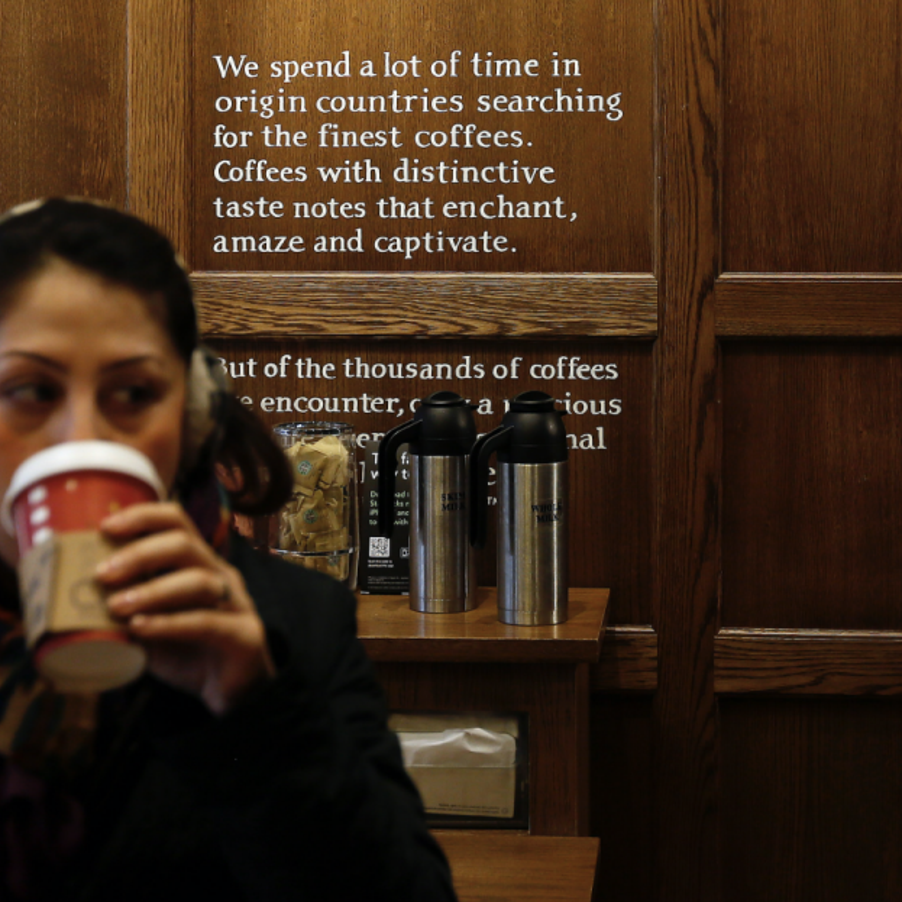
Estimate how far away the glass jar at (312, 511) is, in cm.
239.6
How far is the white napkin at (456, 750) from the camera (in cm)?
222.3
